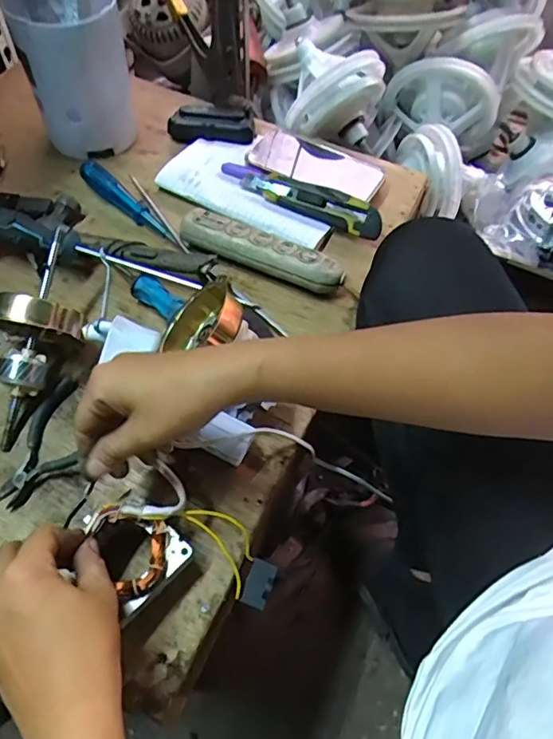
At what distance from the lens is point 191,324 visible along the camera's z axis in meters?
0.49

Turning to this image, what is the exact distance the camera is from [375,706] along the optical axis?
666mm

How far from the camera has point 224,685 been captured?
2.172ft

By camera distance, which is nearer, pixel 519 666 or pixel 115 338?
pixel 519 666

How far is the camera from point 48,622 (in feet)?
0.98

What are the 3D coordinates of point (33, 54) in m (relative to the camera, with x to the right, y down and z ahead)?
(-0.248, -0.320, 0.554)

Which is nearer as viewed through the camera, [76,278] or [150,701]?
[150,701]

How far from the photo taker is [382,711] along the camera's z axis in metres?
0.66

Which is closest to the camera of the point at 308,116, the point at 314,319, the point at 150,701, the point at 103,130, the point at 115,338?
the point at 150,701

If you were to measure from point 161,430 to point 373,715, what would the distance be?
53.7cm

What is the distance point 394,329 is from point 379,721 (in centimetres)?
54.7

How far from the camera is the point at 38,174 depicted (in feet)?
2.11

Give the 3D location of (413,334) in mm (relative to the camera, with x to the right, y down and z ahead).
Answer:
(86, -22, 342)

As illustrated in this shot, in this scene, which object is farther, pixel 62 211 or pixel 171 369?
pixel 62 211

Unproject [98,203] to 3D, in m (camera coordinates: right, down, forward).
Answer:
(-0.204, -0.190, 0.623)

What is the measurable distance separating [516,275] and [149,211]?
472 millimetres

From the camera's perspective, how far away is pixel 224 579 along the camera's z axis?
0.42 metres

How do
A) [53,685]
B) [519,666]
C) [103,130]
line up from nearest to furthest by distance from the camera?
[53,685], [519,666], [103,130]

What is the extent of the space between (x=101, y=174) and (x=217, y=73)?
204 mm

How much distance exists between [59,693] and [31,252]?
413 mm

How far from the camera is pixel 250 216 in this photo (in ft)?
2.00

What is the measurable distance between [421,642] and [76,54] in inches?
28.34

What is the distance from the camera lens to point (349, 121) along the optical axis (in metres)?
0.70
